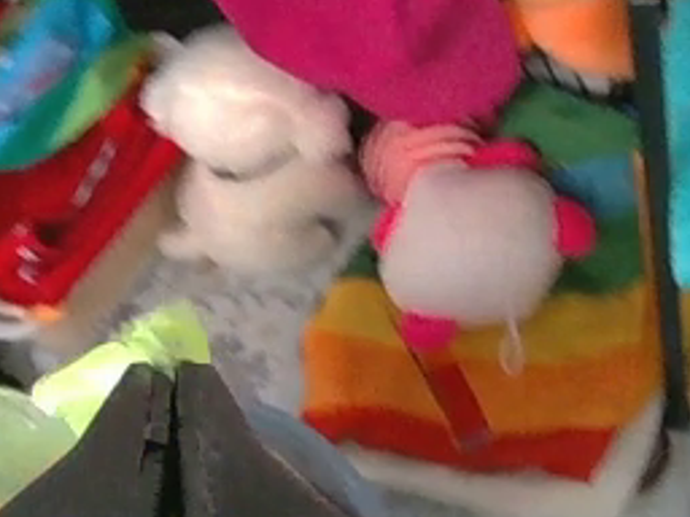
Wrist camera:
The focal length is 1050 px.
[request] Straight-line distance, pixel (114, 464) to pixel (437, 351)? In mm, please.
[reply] 629
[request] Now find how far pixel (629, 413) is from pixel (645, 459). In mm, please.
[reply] 34
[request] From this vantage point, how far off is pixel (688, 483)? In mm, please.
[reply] 677
